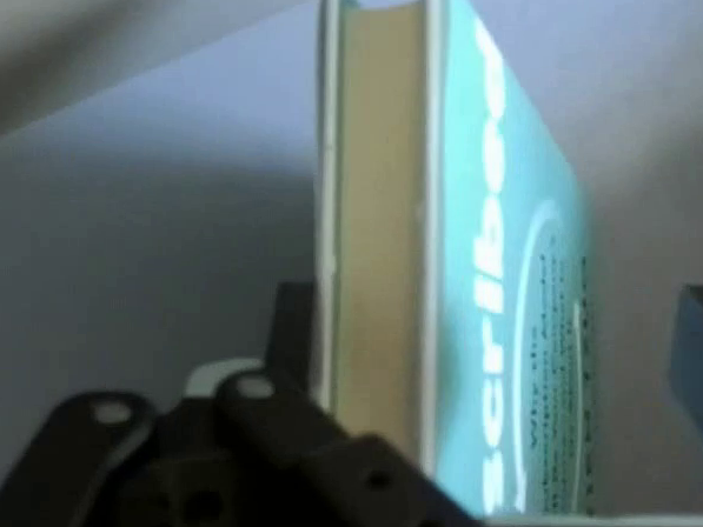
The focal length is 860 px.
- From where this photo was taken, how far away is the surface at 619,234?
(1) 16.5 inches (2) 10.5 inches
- 1
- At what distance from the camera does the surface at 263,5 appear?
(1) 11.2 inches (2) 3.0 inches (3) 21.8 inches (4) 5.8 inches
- 1
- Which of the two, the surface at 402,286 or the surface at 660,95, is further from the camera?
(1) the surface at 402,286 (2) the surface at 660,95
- 2
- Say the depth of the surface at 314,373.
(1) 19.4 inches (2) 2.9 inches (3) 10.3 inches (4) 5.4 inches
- 4
